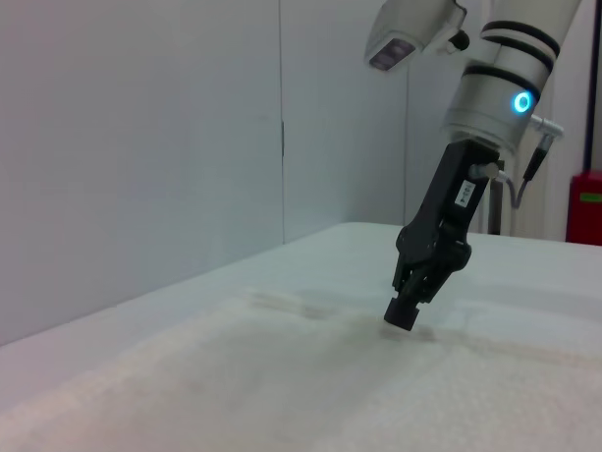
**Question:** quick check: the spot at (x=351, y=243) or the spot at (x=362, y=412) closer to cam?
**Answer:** The spot at (x=362, y=412).

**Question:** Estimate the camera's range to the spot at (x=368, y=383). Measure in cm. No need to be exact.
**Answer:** About 38 cm.

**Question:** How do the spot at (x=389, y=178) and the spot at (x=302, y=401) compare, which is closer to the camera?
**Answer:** Going with the spot at (x=302, y=401).

